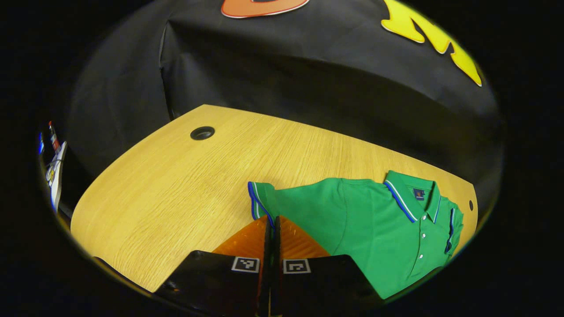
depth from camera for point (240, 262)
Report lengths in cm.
~5.5 centimeters

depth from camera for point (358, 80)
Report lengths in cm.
~24.3 centimeters

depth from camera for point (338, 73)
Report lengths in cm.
~25.1 centimeters

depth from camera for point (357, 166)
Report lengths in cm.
~26.2 centimeters

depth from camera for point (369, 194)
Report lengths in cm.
~20.7 centimeters

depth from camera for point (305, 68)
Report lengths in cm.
~27.1 centimeters

